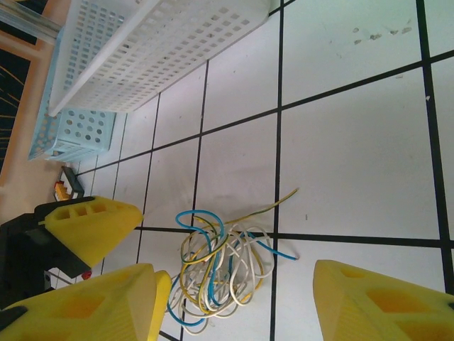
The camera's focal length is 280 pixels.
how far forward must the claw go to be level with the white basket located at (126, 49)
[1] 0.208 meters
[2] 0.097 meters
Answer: 1
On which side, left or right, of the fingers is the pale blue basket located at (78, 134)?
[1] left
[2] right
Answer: 1
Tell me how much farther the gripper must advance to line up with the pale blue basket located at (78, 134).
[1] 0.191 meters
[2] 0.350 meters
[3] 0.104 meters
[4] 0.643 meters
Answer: 2
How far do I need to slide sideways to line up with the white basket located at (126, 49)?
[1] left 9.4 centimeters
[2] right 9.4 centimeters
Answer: 1
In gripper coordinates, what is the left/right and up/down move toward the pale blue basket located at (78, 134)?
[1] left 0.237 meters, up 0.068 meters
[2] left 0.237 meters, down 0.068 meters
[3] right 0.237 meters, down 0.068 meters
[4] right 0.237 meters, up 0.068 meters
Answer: 2
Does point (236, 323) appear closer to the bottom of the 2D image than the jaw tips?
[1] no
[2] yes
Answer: 2
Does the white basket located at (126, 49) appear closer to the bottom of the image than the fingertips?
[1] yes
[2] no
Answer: 2
